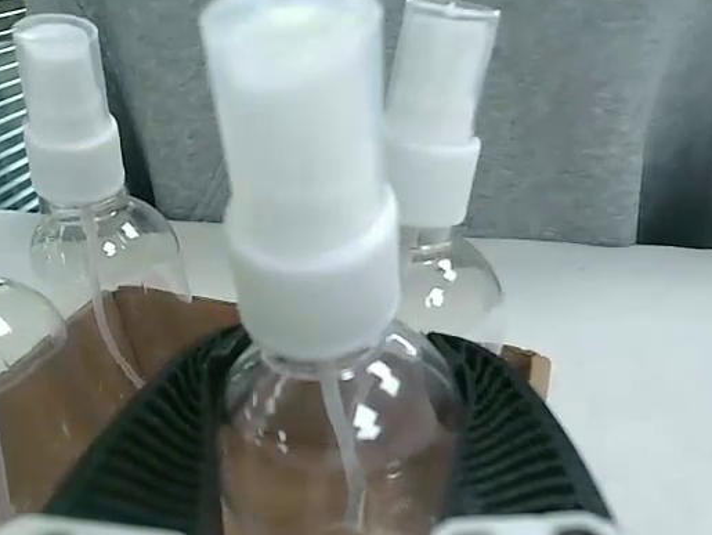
The 3D distance between the point at (707, 419) and the point at (556, 386) comes to 5.7 centimeters.
Of the point at (463, 451) and the point at (556, 386), the one with the larger depth is the point at (556, 386).
Seen from the camera, the point at (577, 418) lies at a depth of 25.3 centimeters.
